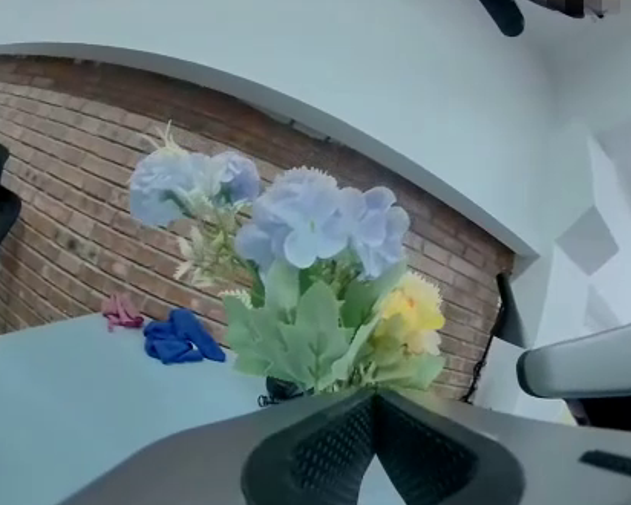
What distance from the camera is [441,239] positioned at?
734 millimetres

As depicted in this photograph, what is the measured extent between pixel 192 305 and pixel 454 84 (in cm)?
113.9

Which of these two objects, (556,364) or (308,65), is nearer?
(556,364)

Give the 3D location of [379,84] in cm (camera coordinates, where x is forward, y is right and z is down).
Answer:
(61.7, 16.8, -52.2)

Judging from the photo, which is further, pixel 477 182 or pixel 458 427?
pixel 477 182

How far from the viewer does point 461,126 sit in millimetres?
649

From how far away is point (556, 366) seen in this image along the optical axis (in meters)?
0.056

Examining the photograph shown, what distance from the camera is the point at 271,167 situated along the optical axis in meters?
0.683

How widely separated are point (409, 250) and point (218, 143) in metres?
0.682

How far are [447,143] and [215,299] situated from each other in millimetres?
836

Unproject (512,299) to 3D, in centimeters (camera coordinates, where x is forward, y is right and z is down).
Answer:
(56.6, 63.5, 14.5)

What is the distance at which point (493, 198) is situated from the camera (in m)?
0.633

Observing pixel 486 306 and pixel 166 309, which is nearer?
pixel 166 309

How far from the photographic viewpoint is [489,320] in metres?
0.729

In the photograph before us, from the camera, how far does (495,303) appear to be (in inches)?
29.18

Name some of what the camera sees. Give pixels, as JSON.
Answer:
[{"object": "small dark vessel", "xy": [288, 389]}]

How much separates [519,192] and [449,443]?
1008mm

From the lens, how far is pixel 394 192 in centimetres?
72.7
